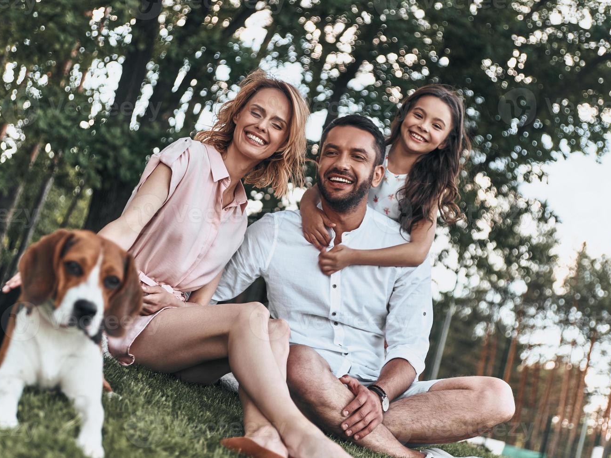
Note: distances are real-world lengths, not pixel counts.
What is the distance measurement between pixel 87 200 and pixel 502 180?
23122mm

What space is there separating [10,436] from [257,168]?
2773mm

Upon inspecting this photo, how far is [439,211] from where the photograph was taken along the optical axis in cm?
526

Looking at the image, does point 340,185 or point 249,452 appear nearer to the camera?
point 249,452

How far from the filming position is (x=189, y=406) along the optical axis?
3.49 m

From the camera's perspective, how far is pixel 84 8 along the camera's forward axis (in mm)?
9544

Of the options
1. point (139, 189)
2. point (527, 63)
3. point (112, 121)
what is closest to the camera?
point (139, 189)

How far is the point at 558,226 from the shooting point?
54.0ft

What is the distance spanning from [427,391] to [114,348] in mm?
2096

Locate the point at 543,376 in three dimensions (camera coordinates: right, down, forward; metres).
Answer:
(16.03, 9.97, 41.41)

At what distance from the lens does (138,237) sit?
3785mm

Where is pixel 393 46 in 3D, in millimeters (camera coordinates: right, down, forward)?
(1686, -3512, 11771)

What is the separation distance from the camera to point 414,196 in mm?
5042

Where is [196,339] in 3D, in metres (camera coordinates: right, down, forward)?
(-0.63, 0.63, 3.52)

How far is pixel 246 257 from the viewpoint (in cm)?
433

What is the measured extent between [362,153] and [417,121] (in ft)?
3.12

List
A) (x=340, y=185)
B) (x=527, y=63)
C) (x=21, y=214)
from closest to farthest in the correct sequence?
(x=340, y=185) < (x=527, y=63) < (x=21, y=214)

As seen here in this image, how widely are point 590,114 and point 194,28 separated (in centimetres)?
874

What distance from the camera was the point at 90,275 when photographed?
2.16m

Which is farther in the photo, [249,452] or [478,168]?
[478,168]

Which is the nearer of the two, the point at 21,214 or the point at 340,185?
the point at 340,185

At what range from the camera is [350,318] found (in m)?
4.34

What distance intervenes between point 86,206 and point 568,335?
25.3 meters
